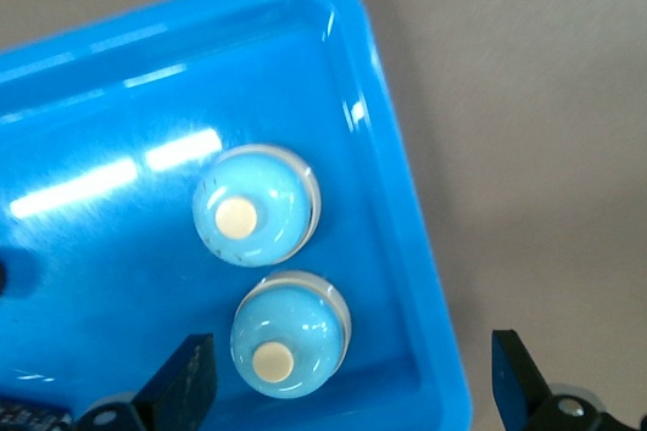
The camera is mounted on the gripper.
Prompt: Which way and how far, on each of its three axes, should the hand travel to reach the tray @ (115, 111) (metres)?
Response: 0.137 m left; 0.080 m up; 0.107 m forward

